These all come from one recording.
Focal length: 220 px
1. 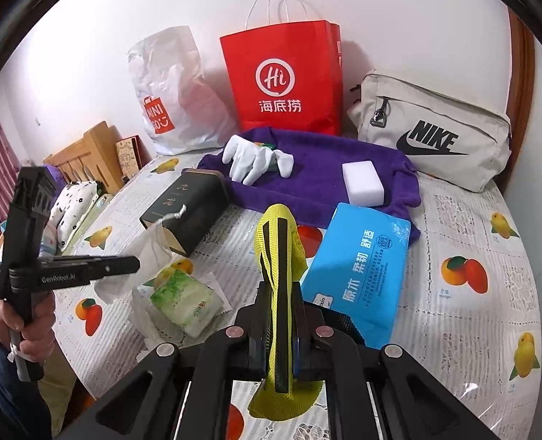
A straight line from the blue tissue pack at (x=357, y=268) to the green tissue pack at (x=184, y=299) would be 17.3 centimeters long.
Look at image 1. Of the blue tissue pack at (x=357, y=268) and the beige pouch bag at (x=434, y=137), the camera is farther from the beige pouch bag.
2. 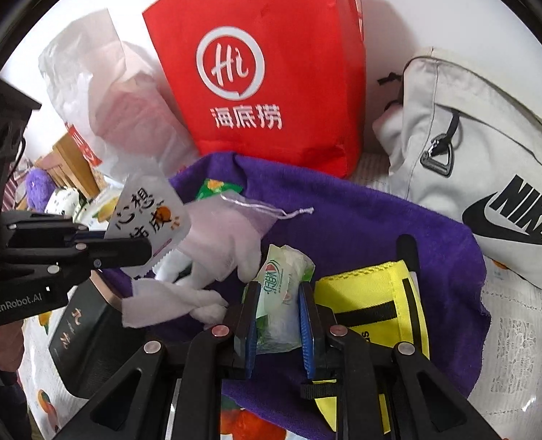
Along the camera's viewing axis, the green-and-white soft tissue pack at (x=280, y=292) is 10.6 centimeters out.
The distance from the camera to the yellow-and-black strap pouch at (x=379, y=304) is 10.7 centimeters.
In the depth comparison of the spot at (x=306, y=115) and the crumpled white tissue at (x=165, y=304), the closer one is the crumpled white tissue at (x=165, y=304).
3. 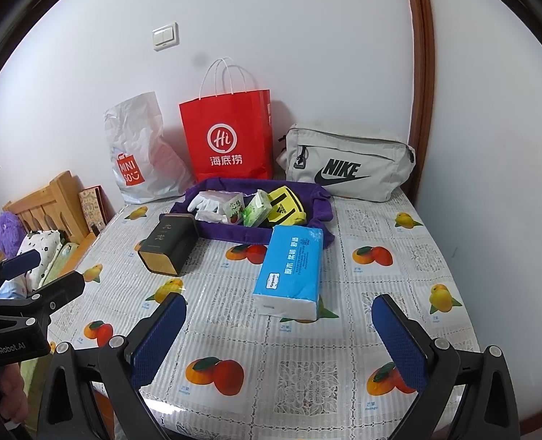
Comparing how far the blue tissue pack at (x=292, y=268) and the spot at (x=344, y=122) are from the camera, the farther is the spot at (x=344, y=122).
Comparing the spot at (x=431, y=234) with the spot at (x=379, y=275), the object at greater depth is the spot at (x=431, y=234).
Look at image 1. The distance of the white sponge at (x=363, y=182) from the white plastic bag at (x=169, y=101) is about 41.8 centimeters.
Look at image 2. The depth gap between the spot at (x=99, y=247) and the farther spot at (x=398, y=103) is 9.5 centimeters.
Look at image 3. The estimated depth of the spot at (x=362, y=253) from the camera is 40.0 centimeters.
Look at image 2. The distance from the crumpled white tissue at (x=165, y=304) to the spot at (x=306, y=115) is 20.6 centimeters.
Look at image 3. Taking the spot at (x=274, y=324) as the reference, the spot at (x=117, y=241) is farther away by 18.7 centimeters.
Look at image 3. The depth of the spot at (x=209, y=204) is 50.2 centimeters.
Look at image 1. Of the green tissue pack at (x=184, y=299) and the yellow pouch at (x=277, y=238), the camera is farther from the green tissue pack.
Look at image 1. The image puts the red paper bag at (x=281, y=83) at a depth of 38.5 centimeters.
